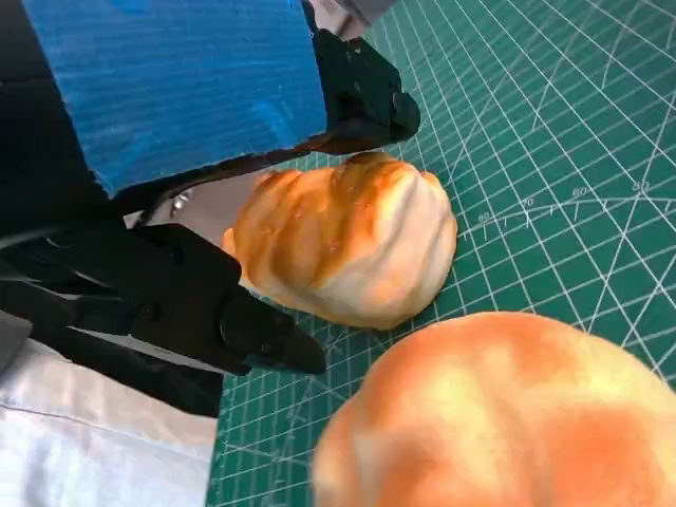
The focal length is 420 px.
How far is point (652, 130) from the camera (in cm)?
12.6
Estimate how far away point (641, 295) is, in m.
0.10
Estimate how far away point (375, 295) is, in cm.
13.3
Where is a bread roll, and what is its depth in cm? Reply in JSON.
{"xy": [349, 243], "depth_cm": 12.6}
